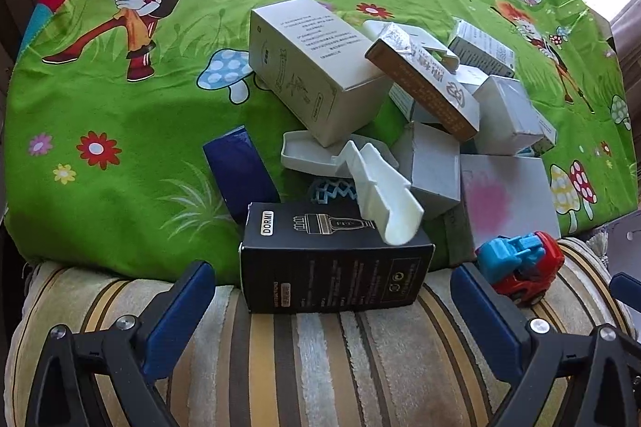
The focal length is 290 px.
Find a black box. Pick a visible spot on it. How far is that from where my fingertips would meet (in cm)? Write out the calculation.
Where the fingertips would meet: at (330, 254), depth ≈ 13.1 cm
Black box: at (307, 255), depth ≈ 11.0 cm
Ahead = object depth − fingertip depth = 11.0 − 13.1 = -2.1 cm
Right of the fingertips ≈ -0.9 cm
Down from the fingertips ≈ -0.5 cm
Total distance = √(ahead² + right² + down²) = √((-2.1)² + (-0.9)² + (-0.5)²) = 2.3 cm
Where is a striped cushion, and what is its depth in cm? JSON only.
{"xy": [402, 385], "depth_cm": 9.2}
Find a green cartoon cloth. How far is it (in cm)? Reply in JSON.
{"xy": [131, 72], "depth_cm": 18.7}
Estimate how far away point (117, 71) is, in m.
0.180
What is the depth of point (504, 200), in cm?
16.0
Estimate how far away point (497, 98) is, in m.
0.152
